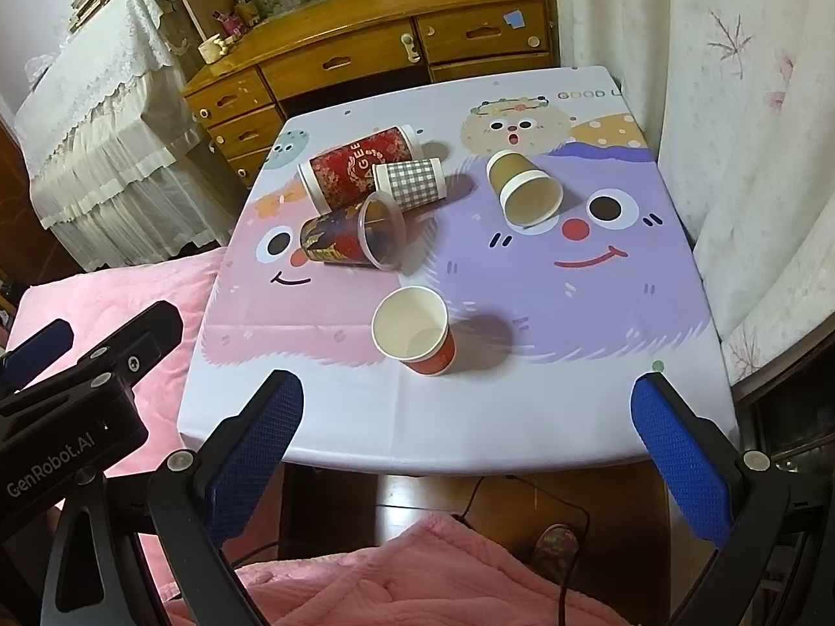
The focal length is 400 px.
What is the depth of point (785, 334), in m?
0.240
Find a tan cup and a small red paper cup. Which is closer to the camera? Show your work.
Tan cup: pixel (531, 198), depth ≈ 48.1 cm
Small red paper cup: pixel (412, 334), depth ≈ 38.6 cm
Comparison: 38.6 < 48.1
Answer: small red paper cup
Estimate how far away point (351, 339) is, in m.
0.460
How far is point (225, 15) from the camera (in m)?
1.324
